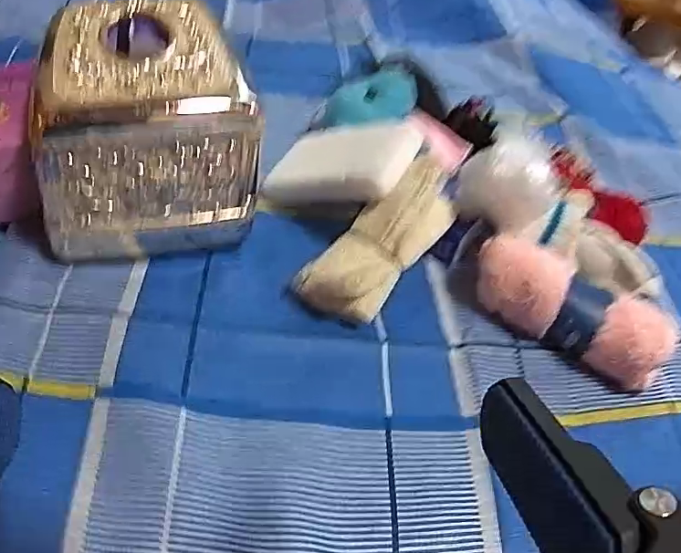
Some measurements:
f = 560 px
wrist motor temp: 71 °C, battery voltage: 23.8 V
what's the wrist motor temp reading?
The wrist motor is at 71 °C.
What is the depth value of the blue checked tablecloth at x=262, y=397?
Estimated at 10.2 inches.
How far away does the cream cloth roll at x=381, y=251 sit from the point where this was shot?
Around 11.9 inches.
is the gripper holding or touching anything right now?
No object in its grip.
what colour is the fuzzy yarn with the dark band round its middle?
It's a light peachy pink.
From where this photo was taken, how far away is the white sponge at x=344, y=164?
Maybe 12.8 inches.
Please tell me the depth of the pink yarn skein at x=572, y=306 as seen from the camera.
Roughly 11.4 inches.
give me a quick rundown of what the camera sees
A shiny gold and silver box with a hole in its top sits on a blue checked cloth beside a pile of yarn, a white block and other soft items, with a black gripper finger at the lower right.
